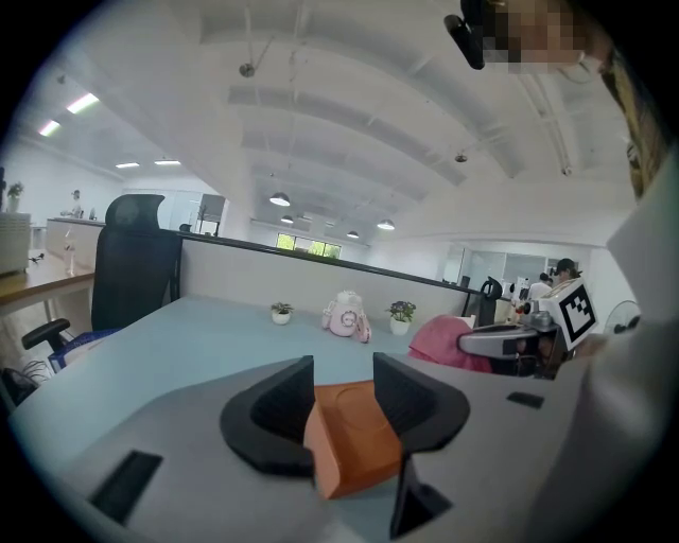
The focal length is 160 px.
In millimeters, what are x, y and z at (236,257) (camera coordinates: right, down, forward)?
(-440, -71, 592)

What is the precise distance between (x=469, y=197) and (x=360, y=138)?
2.897 metres

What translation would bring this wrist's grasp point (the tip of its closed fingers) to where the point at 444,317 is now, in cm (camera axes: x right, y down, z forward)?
(14.6, 1.3, 10.5)

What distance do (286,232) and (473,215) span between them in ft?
19.275

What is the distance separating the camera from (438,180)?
337.5 centimetres

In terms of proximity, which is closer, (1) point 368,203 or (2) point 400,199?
(2) point 400,199

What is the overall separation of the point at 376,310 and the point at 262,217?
6.117m

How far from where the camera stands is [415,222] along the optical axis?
4701mm

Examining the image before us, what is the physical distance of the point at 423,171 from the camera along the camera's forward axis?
3.241 metres

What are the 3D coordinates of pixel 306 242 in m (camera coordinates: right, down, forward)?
(-1.382, -1.227, 5.995)

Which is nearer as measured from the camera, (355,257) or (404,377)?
(404,377)

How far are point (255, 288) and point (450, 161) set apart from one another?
13.992ft

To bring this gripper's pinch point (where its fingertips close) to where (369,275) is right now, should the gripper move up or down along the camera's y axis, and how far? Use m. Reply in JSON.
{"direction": "up", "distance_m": 0.048}

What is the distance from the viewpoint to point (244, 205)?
4836 mm

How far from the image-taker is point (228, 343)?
0.349 m

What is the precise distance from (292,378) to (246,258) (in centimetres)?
66.1

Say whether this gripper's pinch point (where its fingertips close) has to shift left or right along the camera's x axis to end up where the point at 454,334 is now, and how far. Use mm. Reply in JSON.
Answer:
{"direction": "right", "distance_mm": 146}

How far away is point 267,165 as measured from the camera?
3789mm

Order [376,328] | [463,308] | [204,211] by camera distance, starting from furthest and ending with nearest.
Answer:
1. [204,211]
2. [463,308]
3. [376,328]

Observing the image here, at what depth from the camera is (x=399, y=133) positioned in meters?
2.426

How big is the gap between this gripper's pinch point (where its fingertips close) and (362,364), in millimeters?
364

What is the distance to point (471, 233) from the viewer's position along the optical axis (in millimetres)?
3052

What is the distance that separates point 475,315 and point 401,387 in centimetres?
125.4

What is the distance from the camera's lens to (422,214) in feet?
14.594

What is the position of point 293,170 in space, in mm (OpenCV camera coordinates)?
(-1373, -2940, 3946)

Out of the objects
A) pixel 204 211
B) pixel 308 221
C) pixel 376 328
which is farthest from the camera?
pixel 308 221
